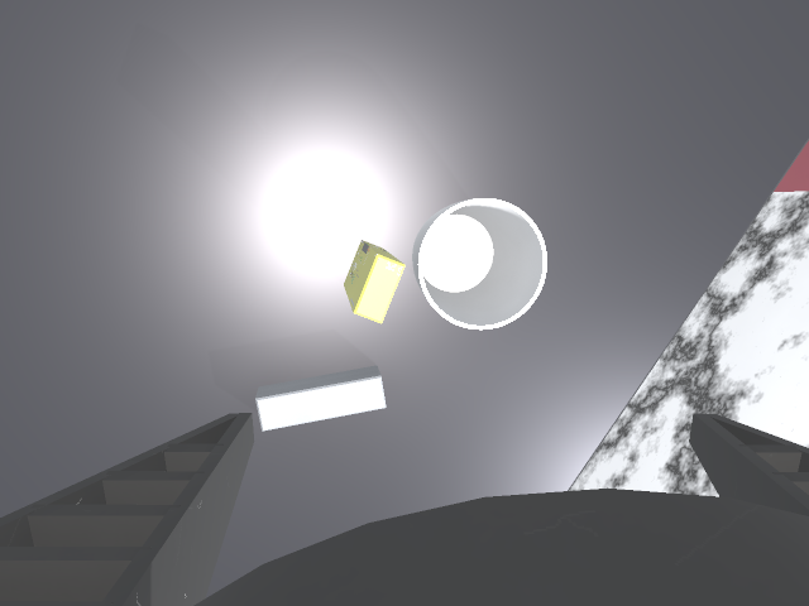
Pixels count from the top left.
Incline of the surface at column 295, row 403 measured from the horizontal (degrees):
0°
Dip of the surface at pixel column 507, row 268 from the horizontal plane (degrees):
82°
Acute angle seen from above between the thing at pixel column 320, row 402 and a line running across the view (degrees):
9°
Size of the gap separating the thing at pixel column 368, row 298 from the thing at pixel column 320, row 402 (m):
0.04 meters
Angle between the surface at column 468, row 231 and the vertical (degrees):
90°
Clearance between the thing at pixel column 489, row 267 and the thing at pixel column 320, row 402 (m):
0.04 meters
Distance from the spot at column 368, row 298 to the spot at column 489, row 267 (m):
0.10 meters
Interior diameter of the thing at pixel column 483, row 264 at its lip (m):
0.05 meters
